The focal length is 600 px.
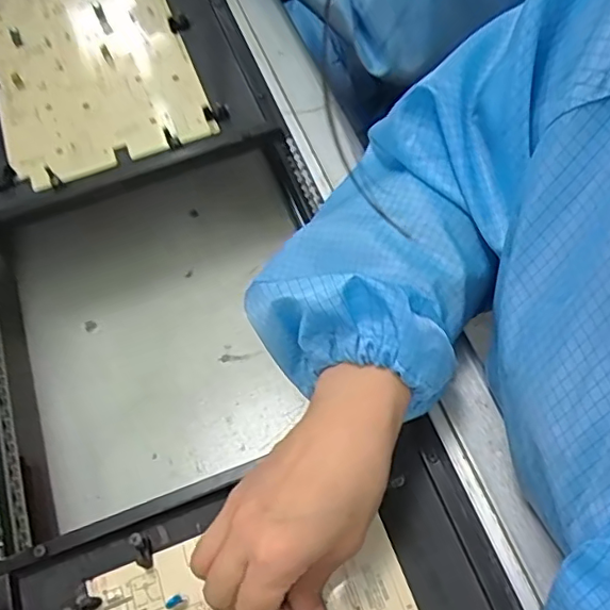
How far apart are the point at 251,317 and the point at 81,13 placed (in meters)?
0.412

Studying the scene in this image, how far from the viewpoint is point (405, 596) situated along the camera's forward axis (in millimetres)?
324

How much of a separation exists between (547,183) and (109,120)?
0.410m

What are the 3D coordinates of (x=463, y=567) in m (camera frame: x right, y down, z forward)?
(0.092, 0.152, 0.329)

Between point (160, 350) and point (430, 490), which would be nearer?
point (430, 490)

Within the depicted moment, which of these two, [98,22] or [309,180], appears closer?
[309,180]

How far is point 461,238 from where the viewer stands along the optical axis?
1.164 ft

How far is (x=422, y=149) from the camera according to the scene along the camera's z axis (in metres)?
0.359

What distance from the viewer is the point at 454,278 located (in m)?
0.341

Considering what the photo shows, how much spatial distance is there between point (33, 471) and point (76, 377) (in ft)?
0.301

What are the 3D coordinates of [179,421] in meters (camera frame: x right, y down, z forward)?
(-0.105, 0.099, 0.510)

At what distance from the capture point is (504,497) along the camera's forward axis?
1.104ft

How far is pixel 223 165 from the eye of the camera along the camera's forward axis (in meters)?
0.514

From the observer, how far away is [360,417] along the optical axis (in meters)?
0.305

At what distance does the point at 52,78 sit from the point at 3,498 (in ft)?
1.210

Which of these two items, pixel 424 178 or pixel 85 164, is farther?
pixel 85 164

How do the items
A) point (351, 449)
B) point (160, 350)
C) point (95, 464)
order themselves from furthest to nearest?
point (160, 350), point (95, 464), point (351, 449)

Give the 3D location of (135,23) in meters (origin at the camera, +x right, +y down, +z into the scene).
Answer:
(-0.158, -0.264, 0.608)

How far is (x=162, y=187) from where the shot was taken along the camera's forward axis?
509 mm

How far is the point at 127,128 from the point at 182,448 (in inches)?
10.81

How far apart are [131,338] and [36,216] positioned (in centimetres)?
13.1

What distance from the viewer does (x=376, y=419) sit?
0.304 metres

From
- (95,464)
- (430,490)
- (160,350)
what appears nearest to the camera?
(430,490)
